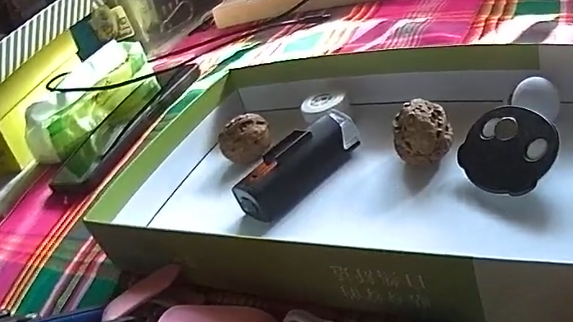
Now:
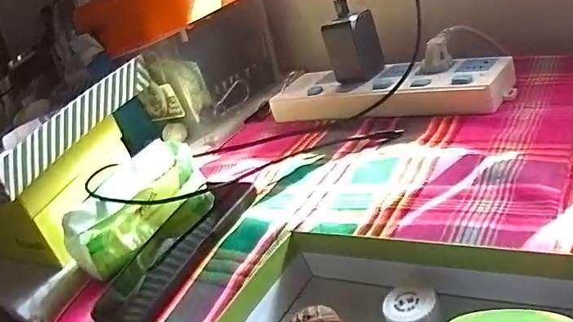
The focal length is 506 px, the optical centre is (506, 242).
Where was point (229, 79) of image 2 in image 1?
[175, 0]
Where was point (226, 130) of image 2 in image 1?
[172, 44]
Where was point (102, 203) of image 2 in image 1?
[62, 94]
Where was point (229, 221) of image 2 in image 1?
[175, 93]
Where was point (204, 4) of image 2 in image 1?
out of view
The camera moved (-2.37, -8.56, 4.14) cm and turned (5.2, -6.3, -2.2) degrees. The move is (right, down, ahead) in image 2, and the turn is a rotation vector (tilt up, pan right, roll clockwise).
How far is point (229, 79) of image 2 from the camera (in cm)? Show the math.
In image 1: (175, 0)
Lens distortion: too large to triangulate
Estimated depth ≈ 54.3 cm
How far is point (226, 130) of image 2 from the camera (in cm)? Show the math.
In image 1: (172, 44)
Lens distortion: too large to triangulate
Estimated depth ≈ 51.2 cm
